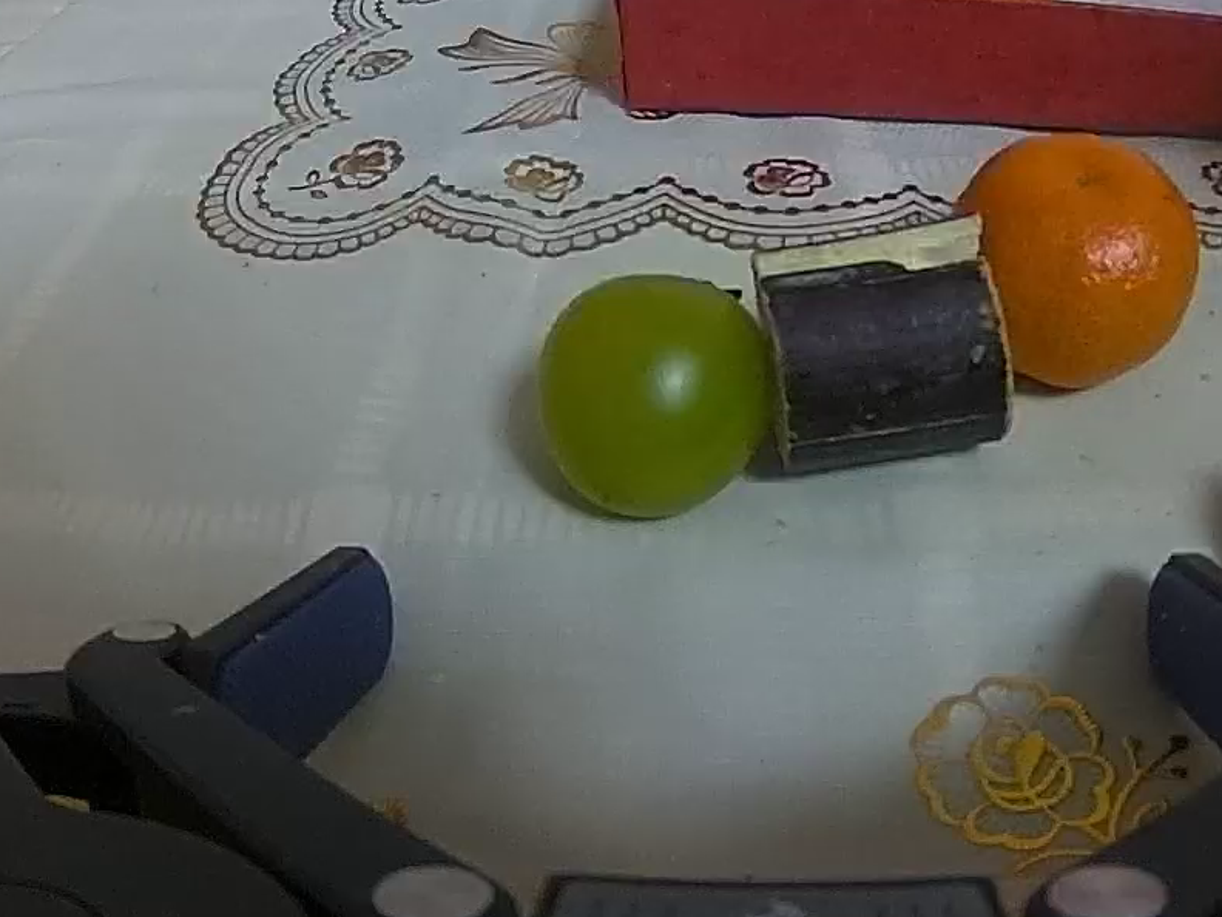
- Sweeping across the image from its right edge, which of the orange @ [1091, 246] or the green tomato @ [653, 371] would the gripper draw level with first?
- The orange
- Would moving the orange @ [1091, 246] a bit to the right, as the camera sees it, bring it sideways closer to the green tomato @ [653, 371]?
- No
